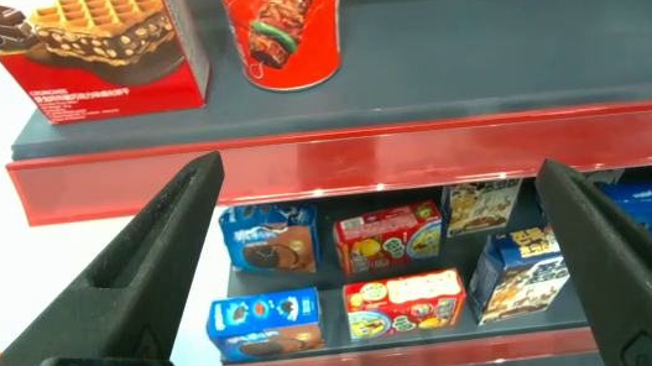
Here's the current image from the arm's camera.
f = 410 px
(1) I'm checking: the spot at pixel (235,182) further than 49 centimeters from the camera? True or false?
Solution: False
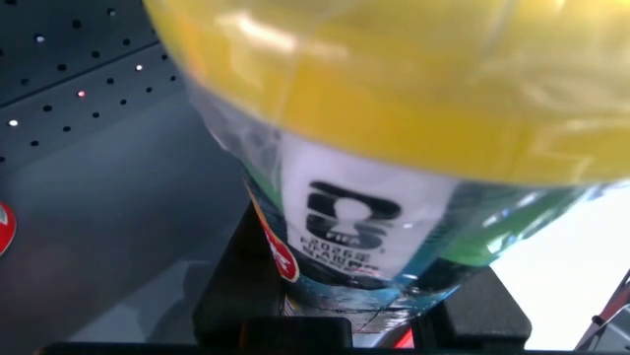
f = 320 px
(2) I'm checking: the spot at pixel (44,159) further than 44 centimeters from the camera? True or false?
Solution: False
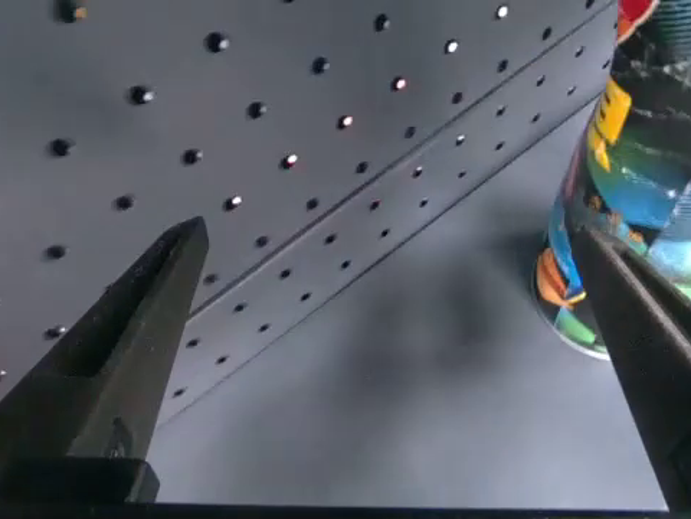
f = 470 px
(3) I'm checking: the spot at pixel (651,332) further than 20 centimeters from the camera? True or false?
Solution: False
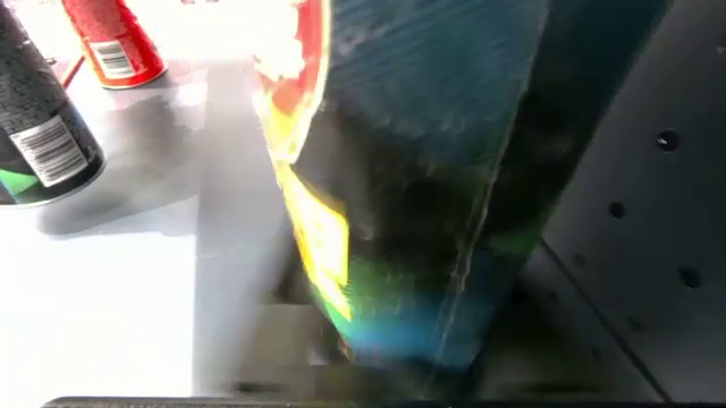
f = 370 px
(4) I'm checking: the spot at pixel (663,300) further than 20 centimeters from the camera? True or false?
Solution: False
